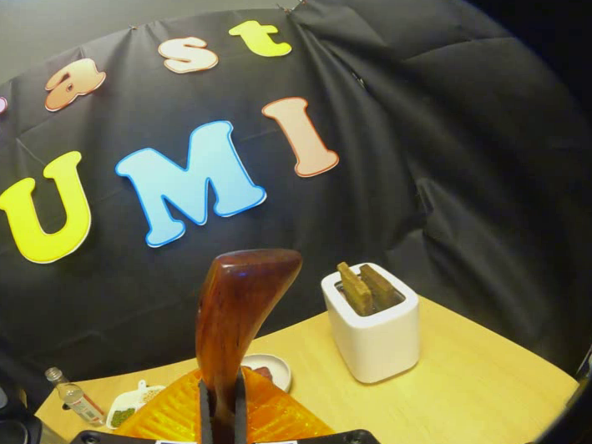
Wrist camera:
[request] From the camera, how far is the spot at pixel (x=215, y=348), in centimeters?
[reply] 8.6 centimeters
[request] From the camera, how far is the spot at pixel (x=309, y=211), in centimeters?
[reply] 86.4 centimeters
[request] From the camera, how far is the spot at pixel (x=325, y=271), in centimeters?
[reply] 87.4 centimeters
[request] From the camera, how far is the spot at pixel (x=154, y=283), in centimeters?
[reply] 66.8 centimeters
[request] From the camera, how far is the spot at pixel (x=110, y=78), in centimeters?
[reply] 64.5 centimeters
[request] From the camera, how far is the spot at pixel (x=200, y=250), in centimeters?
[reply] 72.8 centimeters
